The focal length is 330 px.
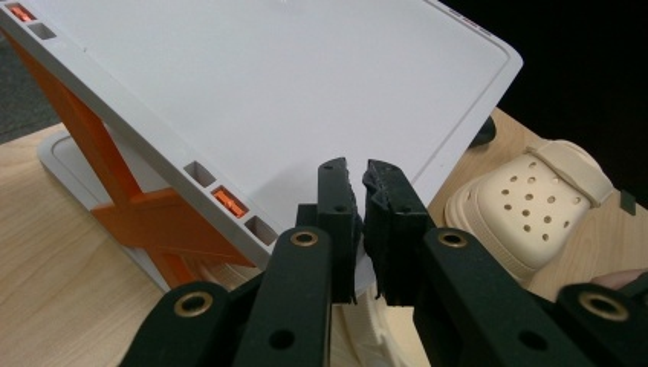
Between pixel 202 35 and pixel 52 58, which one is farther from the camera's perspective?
pixel 202 35

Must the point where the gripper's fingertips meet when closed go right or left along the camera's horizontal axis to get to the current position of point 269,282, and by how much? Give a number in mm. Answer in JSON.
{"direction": "left", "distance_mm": 20}

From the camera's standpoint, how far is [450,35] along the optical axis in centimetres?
22.2

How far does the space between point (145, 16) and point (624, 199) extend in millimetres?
627

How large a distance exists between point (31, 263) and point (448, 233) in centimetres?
27.7

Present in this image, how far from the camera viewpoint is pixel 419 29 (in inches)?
8.52

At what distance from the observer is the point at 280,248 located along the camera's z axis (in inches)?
2.67

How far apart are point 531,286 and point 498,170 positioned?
12.3cm

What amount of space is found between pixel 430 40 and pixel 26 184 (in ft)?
1.031

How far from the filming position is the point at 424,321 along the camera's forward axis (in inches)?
2.96

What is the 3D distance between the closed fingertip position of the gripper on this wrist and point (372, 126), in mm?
44

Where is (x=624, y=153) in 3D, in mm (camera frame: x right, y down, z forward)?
(651, -65, 714)

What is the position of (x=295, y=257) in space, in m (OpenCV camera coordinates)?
(-0.006, 0.015, 0.065)

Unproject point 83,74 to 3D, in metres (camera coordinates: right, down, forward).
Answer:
(-0.082, -0.038, 0.113)

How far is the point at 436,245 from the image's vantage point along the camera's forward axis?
6.9 centimetres

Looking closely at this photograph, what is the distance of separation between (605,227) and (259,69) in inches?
19.77

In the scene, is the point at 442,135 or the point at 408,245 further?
the point at 442,135

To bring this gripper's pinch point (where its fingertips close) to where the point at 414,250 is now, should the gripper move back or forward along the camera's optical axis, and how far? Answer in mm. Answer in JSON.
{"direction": "back", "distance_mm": 34}

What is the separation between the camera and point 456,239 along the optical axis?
72mm

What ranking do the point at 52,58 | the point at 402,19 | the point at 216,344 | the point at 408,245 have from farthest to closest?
the point at 402,19
the point at 52,58
the point at 408,245
the point at 216,344

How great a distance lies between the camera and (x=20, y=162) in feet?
0.862

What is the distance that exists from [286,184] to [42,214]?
24.6cm

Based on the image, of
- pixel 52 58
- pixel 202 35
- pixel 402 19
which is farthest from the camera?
pixel 402 19

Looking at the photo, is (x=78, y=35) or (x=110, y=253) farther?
(x=110, y=253)

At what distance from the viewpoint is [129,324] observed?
22.0cm

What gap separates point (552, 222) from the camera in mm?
301

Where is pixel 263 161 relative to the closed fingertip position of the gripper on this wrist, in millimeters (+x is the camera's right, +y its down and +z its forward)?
(-31, -10, 5)
